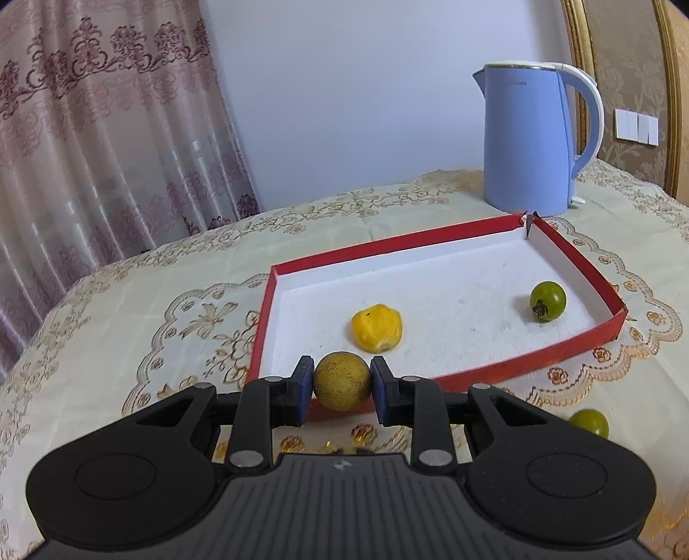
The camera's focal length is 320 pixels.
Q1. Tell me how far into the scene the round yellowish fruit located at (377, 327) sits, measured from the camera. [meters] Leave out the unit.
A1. 0.26

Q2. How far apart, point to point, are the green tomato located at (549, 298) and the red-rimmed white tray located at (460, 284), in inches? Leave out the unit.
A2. 4

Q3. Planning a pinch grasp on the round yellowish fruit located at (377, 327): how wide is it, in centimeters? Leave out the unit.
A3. 4

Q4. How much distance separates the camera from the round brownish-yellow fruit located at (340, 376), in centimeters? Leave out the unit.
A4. 13

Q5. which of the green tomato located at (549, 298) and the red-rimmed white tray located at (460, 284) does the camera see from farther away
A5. red-rimmed white tray

